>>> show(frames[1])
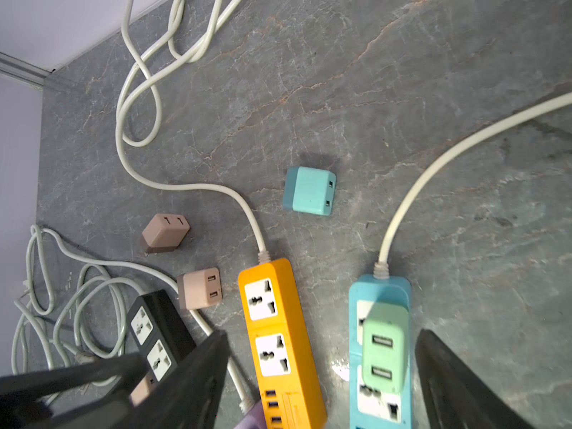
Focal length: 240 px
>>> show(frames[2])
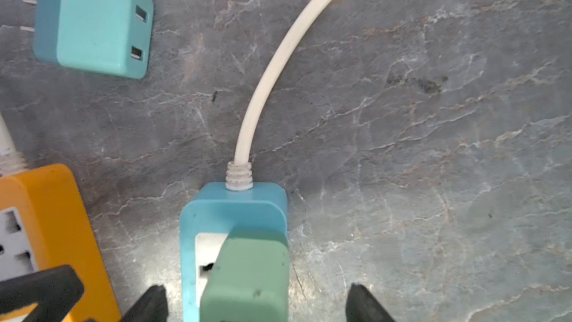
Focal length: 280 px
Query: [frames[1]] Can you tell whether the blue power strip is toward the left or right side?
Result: Right
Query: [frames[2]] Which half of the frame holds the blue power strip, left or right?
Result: Left
